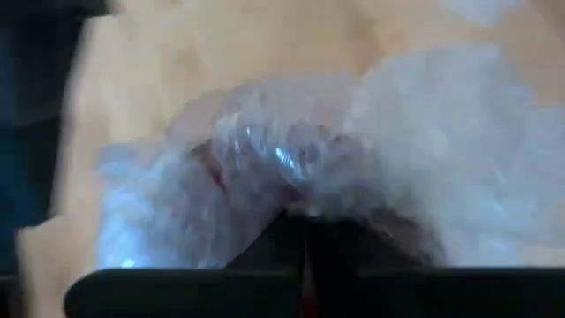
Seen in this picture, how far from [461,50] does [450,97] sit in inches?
1.94

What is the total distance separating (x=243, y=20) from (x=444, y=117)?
0.16 meters

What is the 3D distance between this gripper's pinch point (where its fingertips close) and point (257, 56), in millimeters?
146

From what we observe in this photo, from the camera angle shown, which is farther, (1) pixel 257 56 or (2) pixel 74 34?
(1) pixel 257 56

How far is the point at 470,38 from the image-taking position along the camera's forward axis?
185mm

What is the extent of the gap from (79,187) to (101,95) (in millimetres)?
78

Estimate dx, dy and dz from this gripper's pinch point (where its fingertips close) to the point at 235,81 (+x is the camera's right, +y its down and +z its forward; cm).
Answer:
(-4.6, -7.7, 10.5)

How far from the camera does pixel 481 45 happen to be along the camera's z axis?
0.18 meters

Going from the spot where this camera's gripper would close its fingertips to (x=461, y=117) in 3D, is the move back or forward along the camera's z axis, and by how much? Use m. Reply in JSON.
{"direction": "forward", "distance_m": 0.046}

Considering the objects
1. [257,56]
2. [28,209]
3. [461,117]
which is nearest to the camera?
[28,209]

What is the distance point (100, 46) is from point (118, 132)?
8.5 centimetres

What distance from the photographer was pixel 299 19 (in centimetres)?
21.3

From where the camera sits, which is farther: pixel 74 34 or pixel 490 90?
pixel 490 90

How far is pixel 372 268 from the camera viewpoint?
55mm

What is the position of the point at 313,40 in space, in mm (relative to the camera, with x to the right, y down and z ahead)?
(23, -87, 207)

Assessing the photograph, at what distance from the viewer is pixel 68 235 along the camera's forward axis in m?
0.22

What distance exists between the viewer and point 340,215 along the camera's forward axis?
0.08m

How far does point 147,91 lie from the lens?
229 mm

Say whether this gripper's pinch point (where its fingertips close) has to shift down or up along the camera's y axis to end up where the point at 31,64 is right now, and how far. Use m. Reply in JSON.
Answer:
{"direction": "up", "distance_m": 0.044}

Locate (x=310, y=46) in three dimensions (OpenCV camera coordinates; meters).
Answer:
(0.020, -0.082, 0.207)

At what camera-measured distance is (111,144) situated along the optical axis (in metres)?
0.23

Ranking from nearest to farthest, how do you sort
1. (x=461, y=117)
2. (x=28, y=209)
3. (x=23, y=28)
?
(x=23, y=28), (x=28, y=209), (x=461, y=117)

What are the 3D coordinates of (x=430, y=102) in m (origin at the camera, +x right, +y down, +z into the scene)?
(0.083, -0.032, 0.159)

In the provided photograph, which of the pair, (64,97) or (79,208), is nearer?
(64,97)

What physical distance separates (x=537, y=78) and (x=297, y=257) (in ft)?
0.66

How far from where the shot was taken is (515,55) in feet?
0.58

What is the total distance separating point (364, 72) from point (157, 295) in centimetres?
19.2
